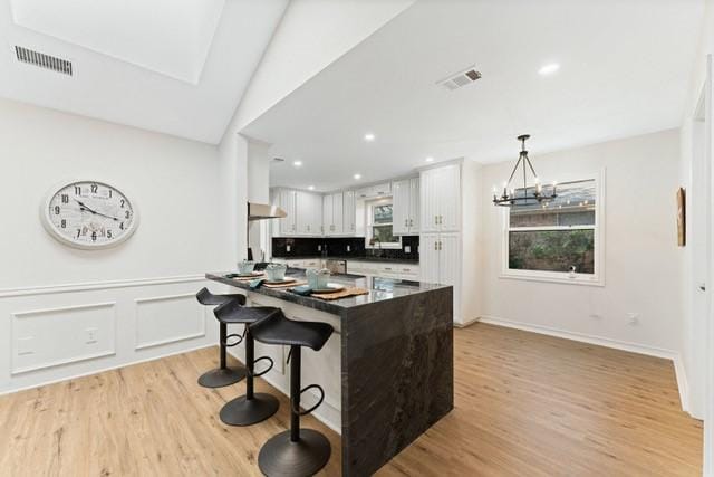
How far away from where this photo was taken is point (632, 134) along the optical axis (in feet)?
11.1

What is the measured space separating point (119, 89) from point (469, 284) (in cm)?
470

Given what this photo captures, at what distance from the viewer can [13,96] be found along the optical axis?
257 cm

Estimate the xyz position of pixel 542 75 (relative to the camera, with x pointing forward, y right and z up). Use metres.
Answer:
(2.13, 1.34, 1.18)

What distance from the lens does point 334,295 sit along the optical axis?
5.85ft

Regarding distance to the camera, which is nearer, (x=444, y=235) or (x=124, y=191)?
(x=124, y=191)

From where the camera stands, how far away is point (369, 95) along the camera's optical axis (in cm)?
239

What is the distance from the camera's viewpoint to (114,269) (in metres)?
3.08

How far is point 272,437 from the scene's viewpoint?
194cm

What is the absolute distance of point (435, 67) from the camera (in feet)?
6.68

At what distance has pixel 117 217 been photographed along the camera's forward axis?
3.06m

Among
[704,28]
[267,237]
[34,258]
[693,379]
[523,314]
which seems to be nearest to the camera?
[704,28]

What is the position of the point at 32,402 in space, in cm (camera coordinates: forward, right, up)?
(240, -263, -133)

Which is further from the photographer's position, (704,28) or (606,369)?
(606,369)

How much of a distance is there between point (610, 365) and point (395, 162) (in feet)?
11.3

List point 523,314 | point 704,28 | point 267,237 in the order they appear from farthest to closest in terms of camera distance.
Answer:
point 267,237, point 523,314, point 704,28

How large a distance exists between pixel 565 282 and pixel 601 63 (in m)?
2.86

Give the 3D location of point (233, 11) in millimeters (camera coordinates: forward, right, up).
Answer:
(2367, -989, 1816)

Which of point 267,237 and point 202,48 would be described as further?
point 267,237

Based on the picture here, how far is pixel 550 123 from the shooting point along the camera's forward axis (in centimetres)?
302

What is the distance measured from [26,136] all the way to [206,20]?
1932 millimetres

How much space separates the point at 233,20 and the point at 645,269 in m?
4.91

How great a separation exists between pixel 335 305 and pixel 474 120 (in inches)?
94.8
